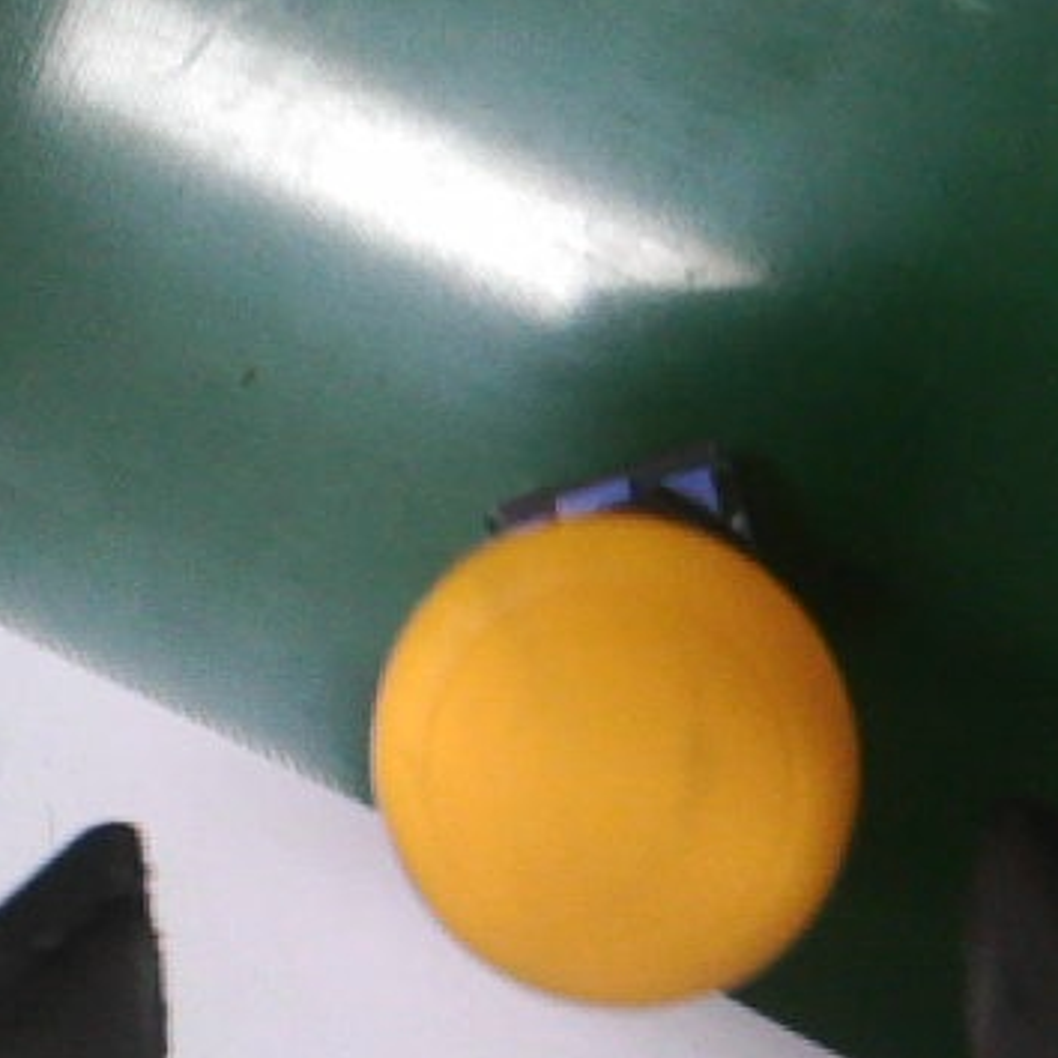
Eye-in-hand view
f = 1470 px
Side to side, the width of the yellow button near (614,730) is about 4.2 centimetres.
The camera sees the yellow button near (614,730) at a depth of 12.2 centimetres.
